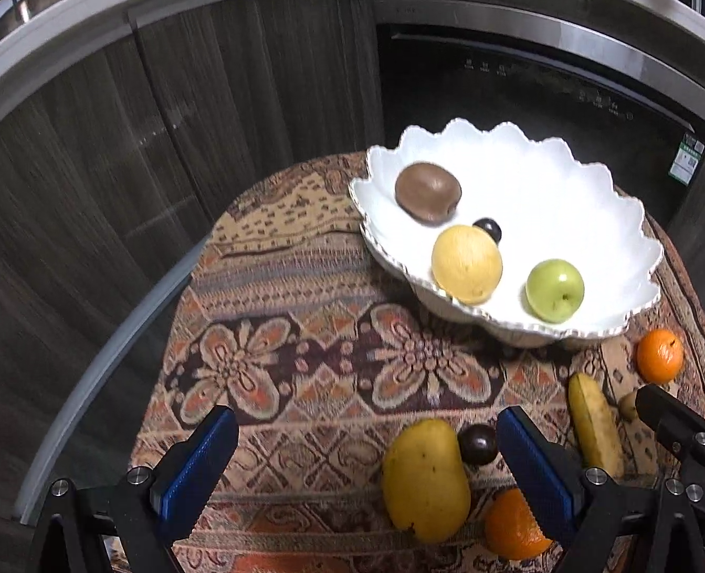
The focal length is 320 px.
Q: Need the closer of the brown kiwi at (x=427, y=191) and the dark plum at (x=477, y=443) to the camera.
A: the dark plum
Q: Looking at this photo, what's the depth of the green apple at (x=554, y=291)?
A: 20.1 centimeters
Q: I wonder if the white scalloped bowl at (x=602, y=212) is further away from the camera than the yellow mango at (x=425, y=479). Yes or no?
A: yes
